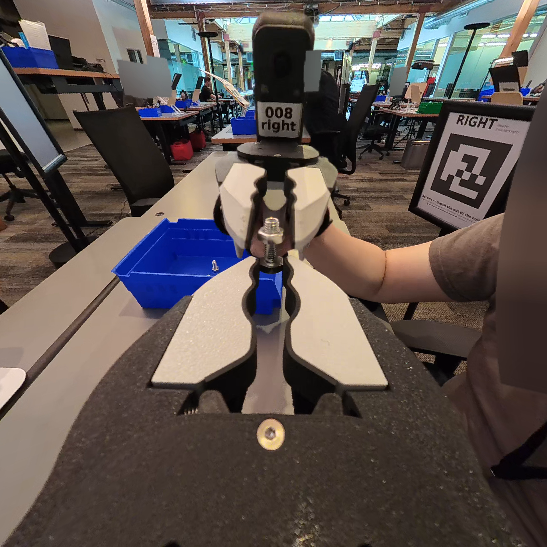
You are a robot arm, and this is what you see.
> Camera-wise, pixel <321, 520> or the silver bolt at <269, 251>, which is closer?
pixel <321, 520>
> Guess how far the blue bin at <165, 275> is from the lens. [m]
~0.38 m
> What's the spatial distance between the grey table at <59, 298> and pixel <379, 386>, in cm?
~64 cm
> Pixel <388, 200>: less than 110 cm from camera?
nope
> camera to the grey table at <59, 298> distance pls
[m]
~0.49 m
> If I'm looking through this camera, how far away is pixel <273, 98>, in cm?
~19 cm
